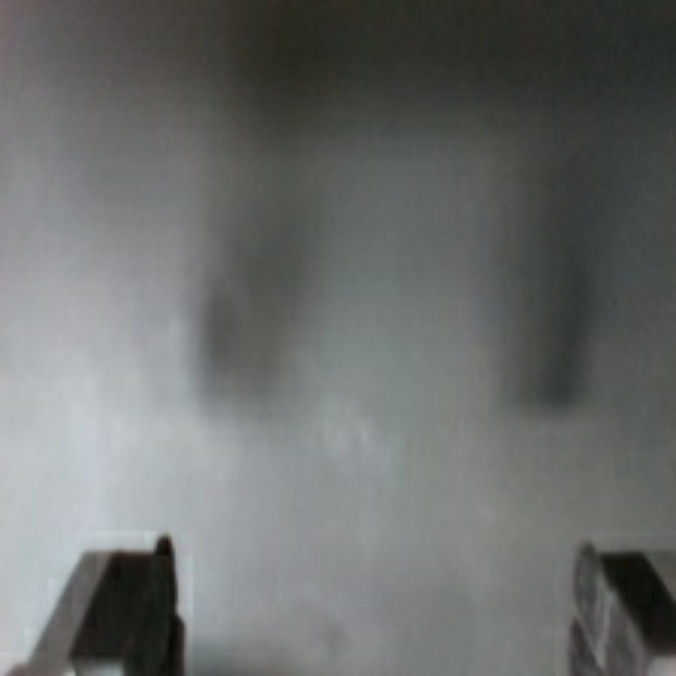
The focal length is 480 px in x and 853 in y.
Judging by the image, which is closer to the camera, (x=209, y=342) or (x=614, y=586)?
(x=614, y=586)

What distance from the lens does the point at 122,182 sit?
0.087 metres

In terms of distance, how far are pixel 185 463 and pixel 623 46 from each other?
94 millimetres

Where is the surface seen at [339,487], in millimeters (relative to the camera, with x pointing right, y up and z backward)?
(-1, -19, -103)

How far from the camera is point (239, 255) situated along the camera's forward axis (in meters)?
0.090

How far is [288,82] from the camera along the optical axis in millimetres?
82

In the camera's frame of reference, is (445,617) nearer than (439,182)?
No

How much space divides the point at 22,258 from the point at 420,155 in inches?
2.96

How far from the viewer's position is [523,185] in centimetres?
8.7

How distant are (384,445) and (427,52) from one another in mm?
45

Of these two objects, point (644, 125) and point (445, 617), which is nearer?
point (644, 125)

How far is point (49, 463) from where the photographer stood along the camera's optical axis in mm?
101

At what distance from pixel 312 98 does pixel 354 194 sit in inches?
0.48

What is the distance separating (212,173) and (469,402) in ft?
0.185

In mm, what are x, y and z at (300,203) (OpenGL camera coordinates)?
(-8, 13, -88)

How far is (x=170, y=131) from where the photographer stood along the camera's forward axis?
3.32 inches

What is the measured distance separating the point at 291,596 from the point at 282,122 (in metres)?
0.061

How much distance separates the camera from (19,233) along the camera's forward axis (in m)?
0.089

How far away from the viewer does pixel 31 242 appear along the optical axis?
0.293 ft

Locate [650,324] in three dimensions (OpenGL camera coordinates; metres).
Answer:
(0.060, 0.001, -0.093)

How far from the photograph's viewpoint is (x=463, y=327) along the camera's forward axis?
0.307 feet
